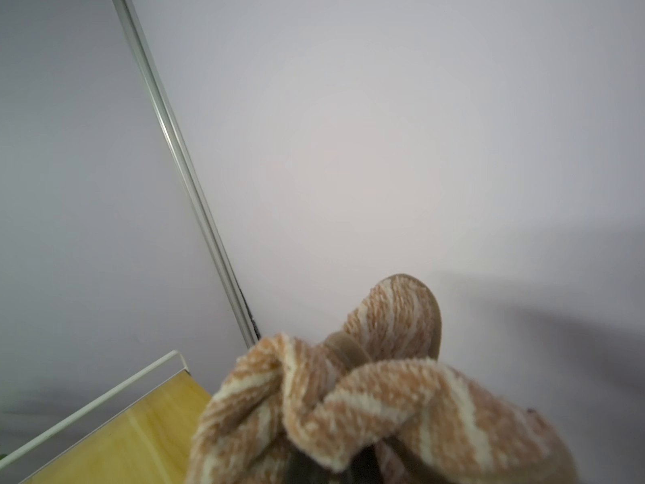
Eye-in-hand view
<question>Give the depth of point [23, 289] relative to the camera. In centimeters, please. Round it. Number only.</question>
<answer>49</answer>
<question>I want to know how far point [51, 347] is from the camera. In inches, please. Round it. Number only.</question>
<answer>21</answer>
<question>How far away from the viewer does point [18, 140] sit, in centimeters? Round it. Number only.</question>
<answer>47</answer>
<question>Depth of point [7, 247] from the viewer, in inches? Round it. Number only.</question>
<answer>19</answer>
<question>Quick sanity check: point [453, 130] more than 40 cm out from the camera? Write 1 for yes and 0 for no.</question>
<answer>0</answer>
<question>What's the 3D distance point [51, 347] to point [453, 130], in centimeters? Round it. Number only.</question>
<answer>76</answer>
